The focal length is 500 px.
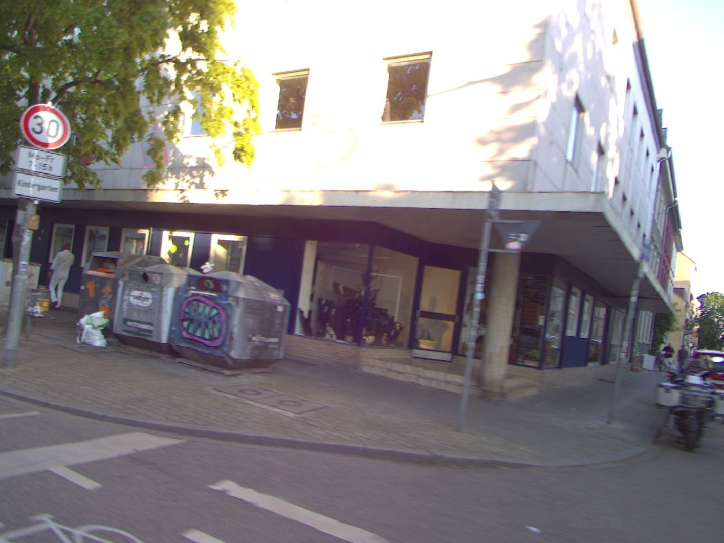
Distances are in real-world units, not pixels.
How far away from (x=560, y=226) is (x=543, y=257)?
3.51 m

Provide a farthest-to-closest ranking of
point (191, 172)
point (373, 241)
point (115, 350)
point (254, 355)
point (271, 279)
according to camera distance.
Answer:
point (191, 172) > point (271, 279) > point (373, 241) > point (115, 350) > point (254, 355)

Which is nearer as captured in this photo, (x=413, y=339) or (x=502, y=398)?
(x=502, y=398)

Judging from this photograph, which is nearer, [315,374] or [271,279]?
[315,374]

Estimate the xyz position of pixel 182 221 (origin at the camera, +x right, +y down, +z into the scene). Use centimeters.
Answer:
(-497, -133, 1368)

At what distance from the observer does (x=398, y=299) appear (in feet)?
46.0

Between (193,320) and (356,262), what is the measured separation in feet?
25.3

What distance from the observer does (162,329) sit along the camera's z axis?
28.2ft

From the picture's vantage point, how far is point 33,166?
676 centimetres

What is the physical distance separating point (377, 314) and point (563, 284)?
501 centimetres

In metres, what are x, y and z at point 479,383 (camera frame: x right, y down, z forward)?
(2.28, 2.09, 9.95)

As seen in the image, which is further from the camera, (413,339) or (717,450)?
(413,339)

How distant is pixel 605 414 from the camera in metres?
10.6

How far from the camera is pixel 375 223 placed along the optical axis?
36.2 ft

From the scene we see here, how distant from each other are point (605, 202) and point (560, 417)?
381cm

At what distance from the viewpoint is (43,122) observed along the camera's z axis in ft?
22.5

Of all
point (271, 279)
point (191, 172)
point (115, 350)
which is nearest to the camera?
point (115, 350)

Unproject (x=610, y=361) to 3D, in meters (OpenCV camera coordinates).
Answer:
(9.77, 3.45, 20.59)

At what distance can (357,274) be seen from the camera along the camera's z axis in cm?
1393

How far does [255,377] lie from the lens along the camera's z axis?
8.30m

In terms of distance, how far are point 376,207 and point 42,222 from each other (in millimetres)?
13367

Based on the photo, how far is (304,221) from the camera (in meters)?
11.9

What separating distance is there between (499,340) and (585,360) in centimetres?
827
